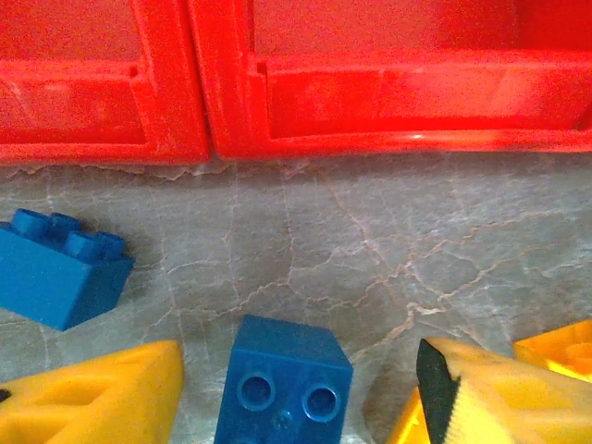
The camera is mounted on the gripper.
Query: Out of the spot at pixel (203, 212) and the blue brick at (282, 384), which is closer in?
Result: the blue brick at (282, 384)
Query: the depth at the containers at (416, 92)?
Result: 0.092 m
Query: What's the depth of the spot at pixel (306, 212) in this frame?
Result: 0.131 m
Query: How far would I have to move to get from the spot at pixel (540, 215) to the blue brick at (282, 384) in a straight line?
Result: 0.115 m
Query: Looking at this photo, what's the depth of the spot at pixel (523, 145)?
Result: 0.106 m
Query: how far away is the spot at pixel (398, 417) from the spot at pixel (203, 212)
Result: 0.102 m
Query: How far into the scene is the spot at pixel (436, 85), counting from the camera?
Result: 0.091 m
